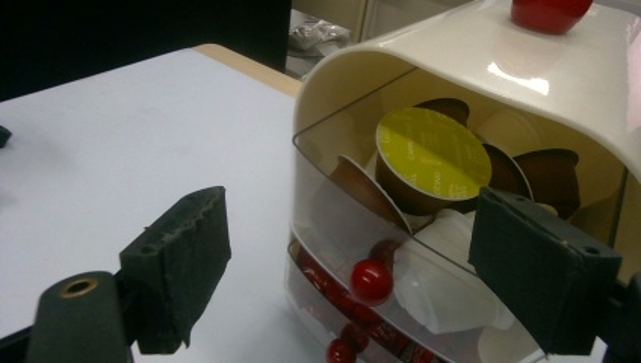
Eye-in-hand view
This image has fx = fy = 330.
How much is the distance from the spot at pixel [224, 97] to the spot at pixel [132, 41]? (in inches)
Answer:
approx. 14.0 inches
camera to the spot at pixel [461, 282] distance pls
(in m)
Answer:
approx. 0.120 meters
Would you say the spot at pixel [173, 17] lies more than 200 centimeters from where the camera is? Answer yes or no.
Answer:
no
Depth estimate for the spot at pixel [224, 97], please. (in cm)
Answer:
approx. 46.1 centimeters
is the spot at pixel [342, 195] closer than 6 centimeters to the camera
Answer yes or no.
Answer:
no
